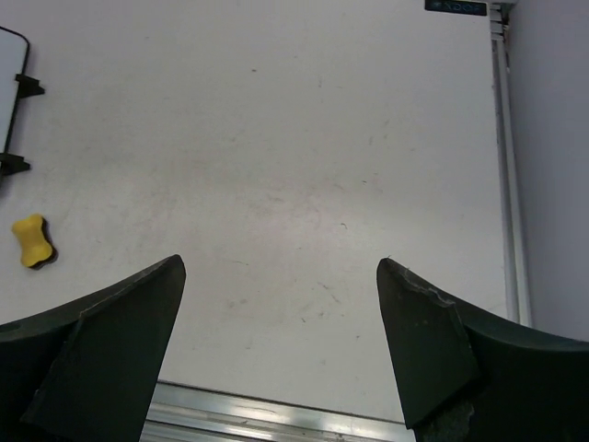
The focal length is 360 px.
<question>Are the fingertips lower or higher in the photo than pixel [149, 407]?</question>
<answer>In the photo, the fingertips appear higher than pixel [149, 407].</answer>
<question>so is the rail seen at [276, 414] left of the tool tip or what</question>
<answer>yes</answer>
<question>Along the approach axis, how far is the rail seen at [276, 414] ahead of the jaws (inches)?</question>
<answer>For the fingertips to be even with the rail seen at [276, 414], the arm must advance 0.4 inches.</answer>
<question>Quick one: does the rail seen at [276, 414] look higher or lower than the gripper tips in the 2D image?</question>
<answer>In the 2D image, the rail seen at [276, 414] appears lower than the gripper tips.</answer>
